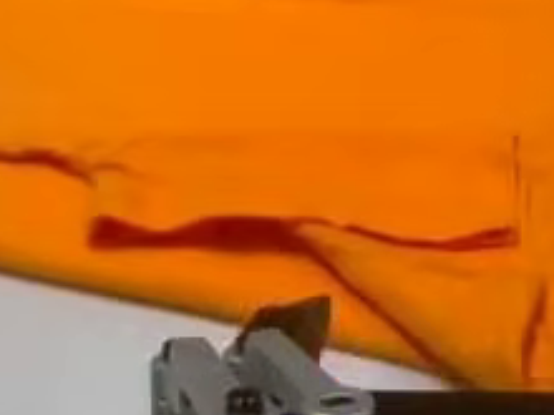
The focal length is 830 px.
pixel (328, 1) camera depth: 0.46 meters
pixel (81, 28) / pixel (477, 250) distance: 0.27 meters
measured distance pixel (46, 91) to pixel (381, 86): 0.16 meters
distant one of pixel (46, 91), pixel (477, 250): pixel (46, 91)
point-to-point distance pixel (328, 1)–pixel (26, 38): 0.16 meters
